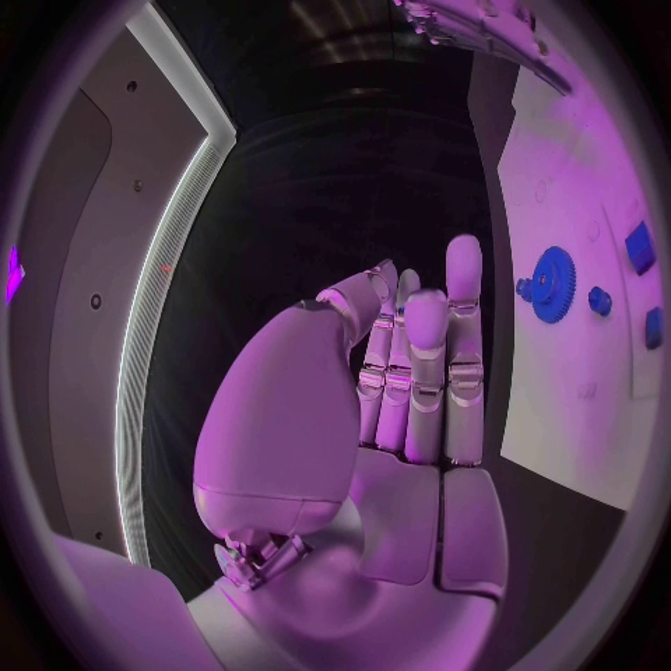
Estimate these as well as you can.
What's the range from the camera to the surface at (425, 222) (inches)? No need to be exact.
Somewhere near 24 in.
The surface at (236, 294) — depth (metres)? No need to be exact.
About 0.80 m from the camera.
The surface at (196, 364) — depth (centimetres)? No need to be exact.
I'd estimate 82 cm.
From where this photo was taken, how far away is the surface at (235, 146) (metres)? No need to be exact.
Looks like 1.14 m.
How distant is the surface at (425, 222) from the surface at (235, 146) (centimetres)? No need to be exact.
I get 159 cm.
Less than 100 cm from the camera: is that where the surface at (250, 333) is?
yes
